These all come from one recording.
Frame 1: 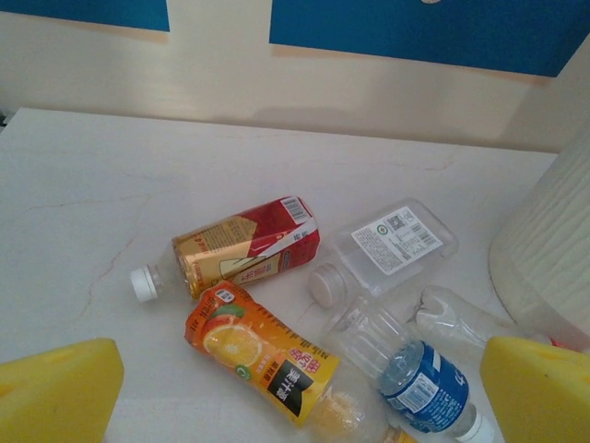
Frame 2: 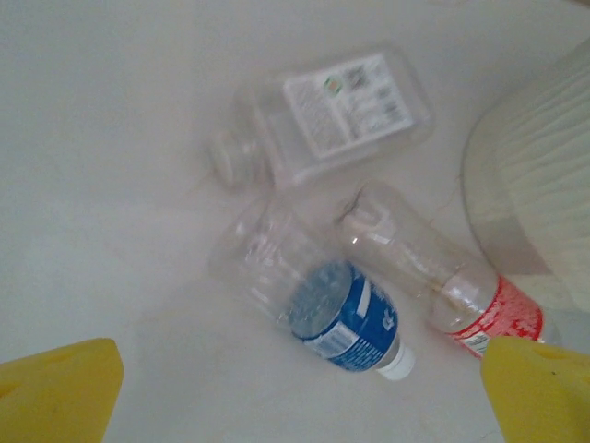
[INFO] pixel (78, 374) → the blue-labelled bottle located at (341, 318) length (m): 0.16
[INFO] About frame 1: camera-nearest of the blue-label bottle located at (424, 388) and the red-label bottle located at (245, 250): blue-label bottle
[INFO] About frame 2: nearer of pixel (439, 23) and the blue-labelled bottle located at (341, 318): blue-labelled bottle located at (341, 318)
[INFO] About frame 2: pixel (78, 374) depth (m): 0.08
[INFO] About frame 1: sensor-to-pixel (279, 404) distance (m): 0.27
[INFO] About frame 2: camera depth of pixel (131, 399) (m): 0.23
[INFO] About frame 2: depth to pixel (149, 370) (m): 0.24
